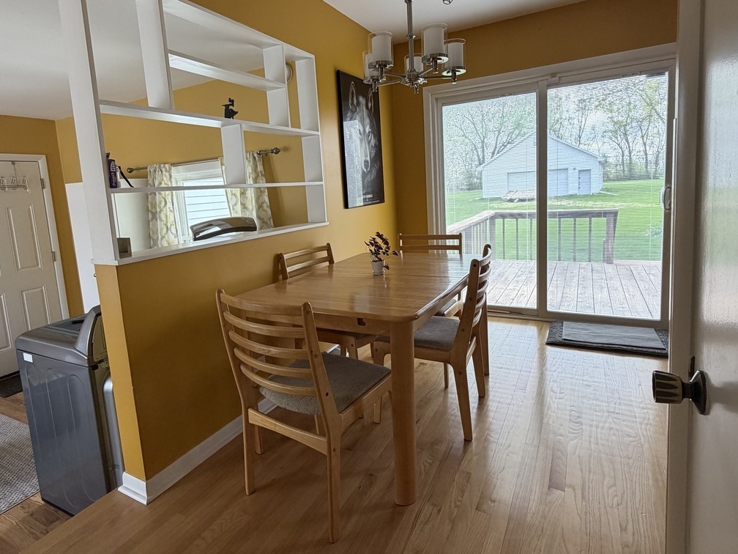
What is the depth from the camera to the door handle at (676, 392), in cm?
63.2
